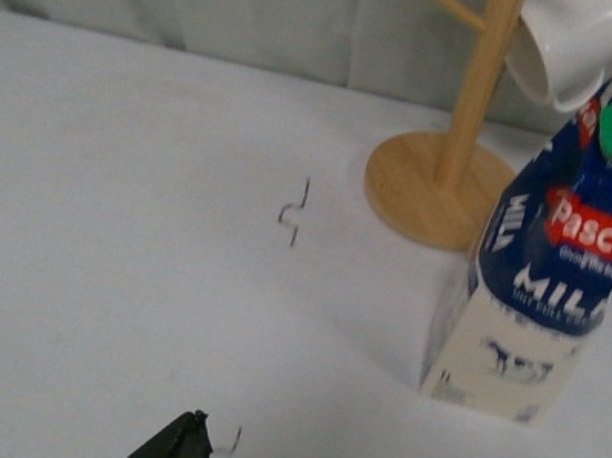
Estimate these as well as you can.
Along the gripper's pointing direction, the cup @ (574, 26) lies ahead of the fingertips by 32 centimetres.
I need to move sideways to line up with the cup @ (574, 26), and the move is 10 centimetres to the right.
